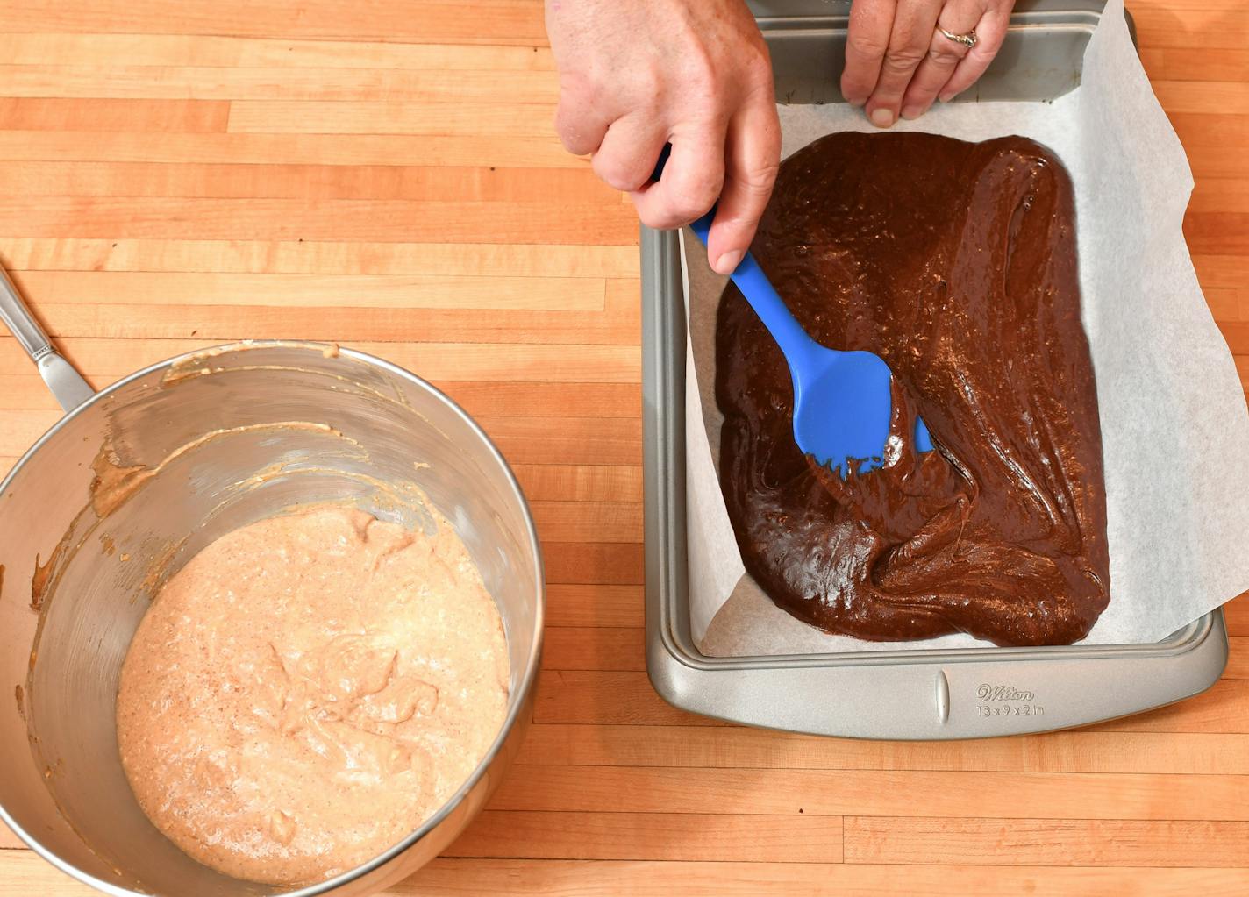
the spatula handle @ x=766, y=302 camera distance	0.648 m
width of the spatula handle @ x=766, y=302	0.013 m
the blue silicone spatula width, estimated	0.040 m
